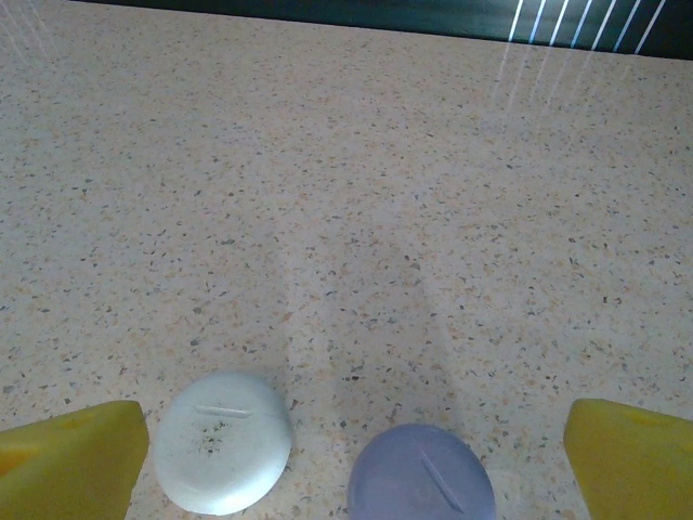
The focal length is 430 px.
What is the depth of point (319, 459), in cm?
16.2
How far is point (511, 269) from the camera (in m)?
0.221
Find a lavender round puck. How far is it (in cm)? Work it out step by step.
Location: (422, 479)
Edges: (352, 471), (485, 471)
Apparent size = 485 - 352 = 133 px
Physical size: about 4.6 cm
Distance = focal length * physical size / apparent size = 430 * 4.6 / 133 = 14.9 cm
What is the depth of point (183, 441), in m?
0.146
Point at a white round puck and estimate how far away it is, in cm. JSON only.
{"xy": [222, 455], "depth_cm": 14.3}
